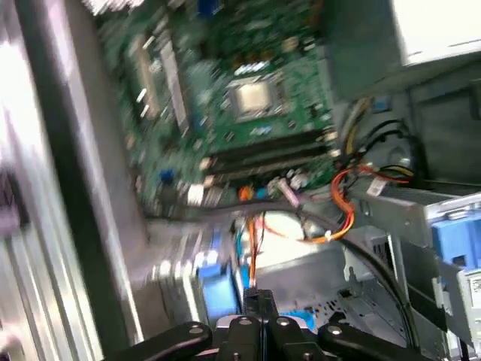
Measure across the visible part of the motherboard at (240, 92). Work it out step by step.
Real span: about 24.5 cm
Endpoints: (120, 103), (325, 85)
Apparent span = sqrt((325 - 120)^2 + (103 - 85)^2) = 206 px
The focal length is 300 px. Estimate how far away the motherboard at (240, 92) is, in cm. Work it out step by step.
Distance = focal length * real span / apparent span = 300 * 24.5 / 206 = 35.7 cm
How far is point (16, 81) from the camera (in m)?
0.348
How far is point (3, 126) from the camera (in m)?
0.351
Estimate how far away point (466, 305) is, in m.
0.202
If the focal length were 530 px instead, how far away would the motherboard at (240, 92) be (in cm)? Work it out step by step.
Distance = focal length * real span / apparent span = 530 * 24.5 / 206 = 63.0 cm
